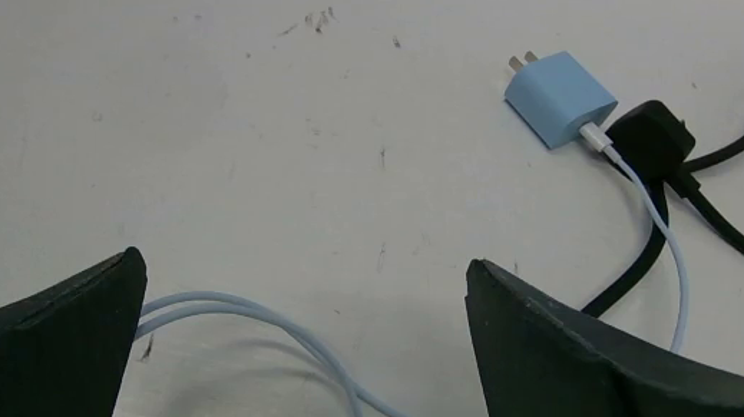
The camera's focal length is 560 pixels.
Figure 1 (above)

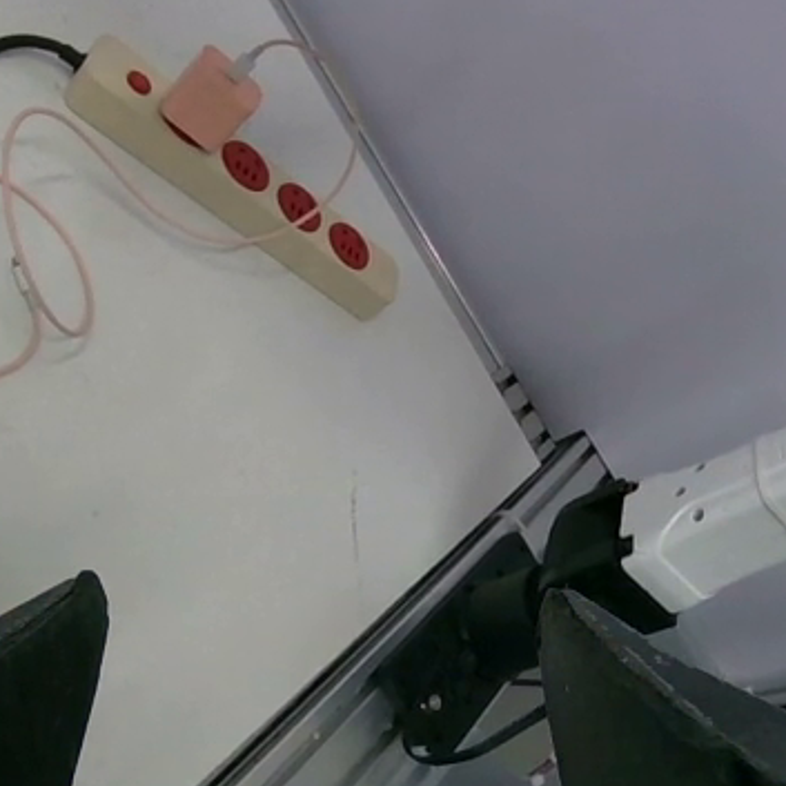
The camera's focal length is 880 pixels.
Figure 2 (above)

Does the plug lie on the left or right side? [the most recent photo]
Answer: left
